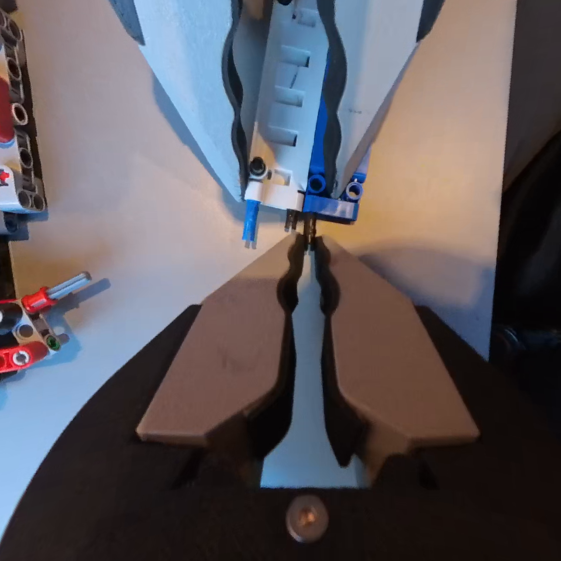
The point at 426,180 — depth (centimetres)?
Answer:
Roughly 15.2cm
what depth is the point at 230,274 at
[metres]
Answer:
Roughly 0.155m
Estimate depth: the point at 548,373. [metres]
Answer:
Roughly 0.181m
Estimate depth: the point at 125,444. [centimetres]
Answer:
Roughly 6.6cm
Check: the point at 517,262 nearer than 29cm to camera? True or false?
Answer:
True
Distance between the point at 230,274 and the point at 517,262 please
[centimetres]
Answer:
Roughly 16.7cm
